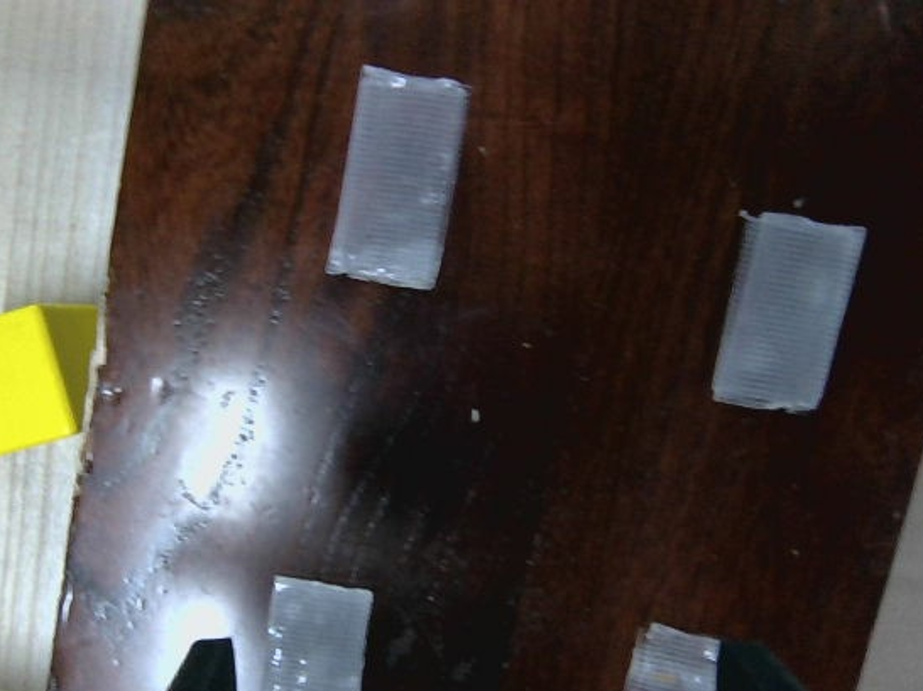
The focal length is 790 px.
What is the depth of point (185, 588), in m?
0.262
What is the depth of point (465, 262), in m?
0.247
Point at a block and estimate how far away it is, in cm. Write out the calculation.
Location: (9, 375)
Edge pixels: (4, 315), (41, 443)
Apparent size = √((41 - 4)² + (443 - 315)²) = 133 px
Physical size ≈ 4.7 cm
Distance from the camera = focal length × physical size / apparent size = 790 × 4.7 / 133 = 27.9 cm
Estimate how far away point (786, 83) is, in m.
0.238
